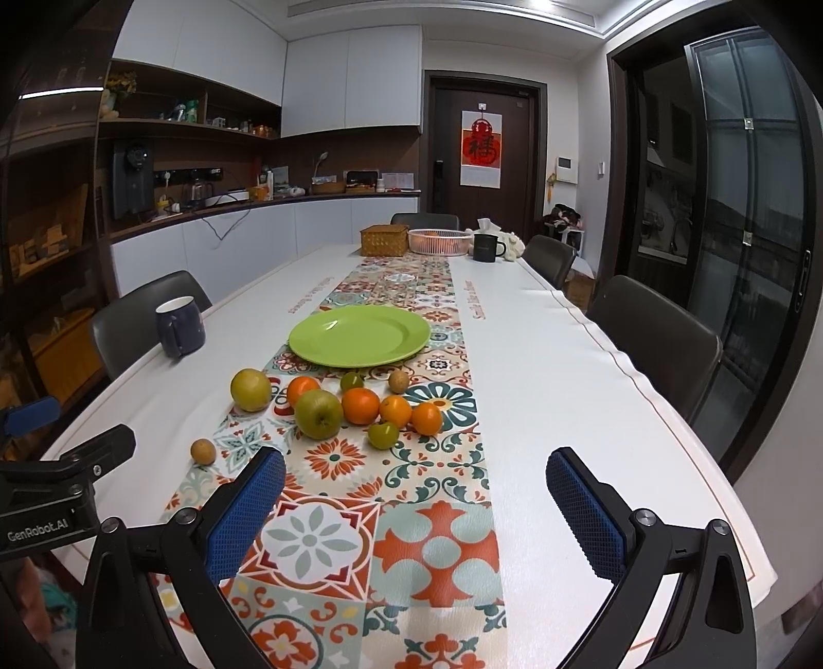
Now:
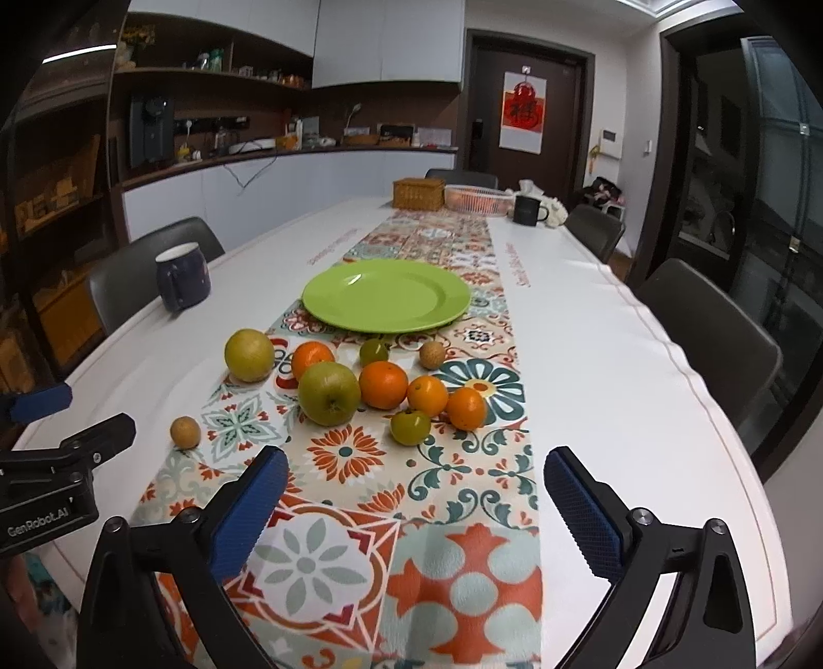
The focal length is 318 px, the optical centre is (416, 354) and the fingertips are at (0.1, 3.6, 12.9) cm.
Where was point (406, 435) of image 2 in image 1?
[380, 440]
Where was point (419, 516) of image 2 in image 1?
[395, 498]
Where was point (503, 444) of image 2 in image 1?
[459, 444]
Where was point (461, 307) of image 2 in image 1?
[422, 342]
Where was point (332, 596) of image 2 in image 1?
[331, 561]
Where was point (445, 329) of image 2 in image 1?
[409, 361]
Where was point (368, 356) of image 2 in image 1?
[346, 386]
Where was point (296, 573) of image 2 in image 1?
[302, 546]
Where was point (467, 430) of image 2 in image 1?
[429, 435]
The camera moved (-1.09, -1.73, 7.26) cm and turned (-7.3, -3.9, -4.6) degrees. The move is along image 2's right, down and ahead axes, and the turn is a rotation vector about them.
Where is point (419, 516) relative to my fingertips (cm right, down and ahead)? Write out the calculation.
In image 1: (395, 498)
Lens distortion: small
Without the rotation = (395, 498) rotated by (7.3, 3.9, 4.6) degrees = (408, 450)
Parallax in y = 450 - 516 = -66 px
Pixels from centre = 450 - 354 = 96 px
Depth = (focal length * move down - pixels from centre * move ahead) / parallax = (318 * (-1.73) - 96 * 7.26) / (-66) = (-550.14 - 696.96) / (-66) = -1247.1 / (-66) = 18.9 cm
Right of the camera ≈ 0.2 cm
Down from the camera ≈ 10.6 cm
Offset = (right, down, depth) - fingertips = (0.2, 10.6, 18.9) - (0.1, 3.6, 12.9) = (0.1, 7.0, 6.0) cm
Between the fingers? no
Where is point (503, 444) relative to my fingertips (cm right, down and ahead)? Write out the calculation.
In image 1: (459, 444)
Lens distortion: small
Without the rotation = (459, 444) rotated by (7.3, 3.9, 4.6) degrees = (474, 406)
Parallax in y = 406 - 444 = -38 px
Pixels from centre = 406 - 354 = 52 px
Depth = (focal length * move down - pixels from centre * move ahead) / parallax = (318 * (-1.73) - 52 * 7.26) / (-38) = (-550.14 - 377.52) / (-38) = -927.66 / (-38) = 24.4 cm
Right of the camera ≈ 7.1 cm
Down from the camera ≈ 7.3 cm
Offset = (right, down, depth) - fingertips = (7.1, 7.3, 24.4) - (0.1, 3.6, 12.9) = (7.0, 3.7, 11.5) cm
Between the fingers? no
